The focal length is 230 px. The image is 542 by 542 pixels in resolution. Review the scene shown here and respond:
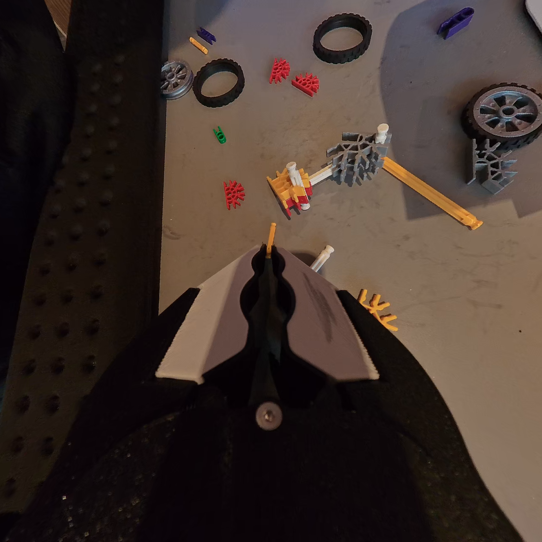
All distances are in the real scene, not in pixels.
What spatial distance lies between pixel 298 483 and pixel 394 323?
114mm

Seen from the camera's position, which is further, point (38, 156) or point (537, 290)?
point (38, 156)

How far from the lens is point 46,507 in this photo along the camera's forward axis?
41mm

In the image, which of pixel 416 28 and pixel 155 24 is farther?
pixel 155 24

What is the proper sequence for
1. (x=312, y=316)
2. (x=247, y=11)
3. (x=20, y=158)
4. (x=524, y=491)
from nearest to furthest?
(x=312, y=316), (x=524, y=491), (x=20, y=158), (x=247, y=11)

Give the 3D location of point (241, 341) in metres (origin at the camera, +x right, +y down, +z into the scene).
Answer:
(-0.009, 0.023, 0.073)

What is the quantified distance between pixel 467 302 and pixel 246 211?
0.486ft

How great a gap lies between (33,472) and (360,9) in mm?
399

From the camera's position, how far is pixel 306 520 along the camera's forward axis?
0.038 m

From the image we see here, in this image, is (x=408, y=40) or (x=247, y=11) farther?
(x=247, y=11)

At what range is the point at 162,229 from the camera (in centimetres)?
17.7

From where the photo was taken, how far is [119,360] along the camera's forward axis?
2.65 inches

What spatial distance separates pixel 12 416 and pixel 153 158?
0.637 feet

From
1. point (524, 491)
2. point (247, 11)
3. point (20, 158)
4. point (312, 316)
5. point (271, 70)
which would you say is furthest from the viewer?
point (247, 11)

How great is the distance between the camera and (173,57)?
218 mm

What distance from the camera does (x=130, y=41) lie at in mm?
197

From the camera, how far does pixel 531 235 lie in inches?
5.17

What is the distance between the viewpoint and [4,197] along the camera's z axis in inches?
6.07

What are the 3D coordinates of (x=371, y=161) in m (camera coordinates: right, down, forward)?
(0.062, -0.068, 0.142)

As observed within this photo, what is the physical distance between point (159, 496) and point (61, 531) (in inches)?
0.58

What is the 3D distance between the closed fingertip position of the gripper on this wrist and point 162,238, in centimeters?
8.7

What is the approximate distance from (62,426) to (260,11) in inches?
14.07

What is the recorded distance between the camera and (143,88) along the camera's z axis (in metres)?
0.187

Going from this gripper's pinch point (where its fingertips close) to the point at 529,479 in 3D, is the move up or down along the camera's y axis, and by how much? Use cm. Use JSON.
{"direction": "down", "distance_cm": 11.3}

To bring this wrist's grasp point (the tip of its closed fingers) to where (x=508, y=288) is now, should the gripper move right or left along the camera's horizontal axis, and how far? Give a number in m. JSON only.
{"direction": "right", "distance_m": 0.132}

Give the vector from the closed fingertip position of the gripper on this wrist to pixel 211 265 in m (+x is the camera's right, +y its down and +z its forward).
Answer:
(-0.043, 0.011, 0.010)

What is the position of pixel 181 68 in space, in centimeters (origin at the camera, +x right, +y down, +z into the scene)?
(-8.2, -18.7, 21.0)
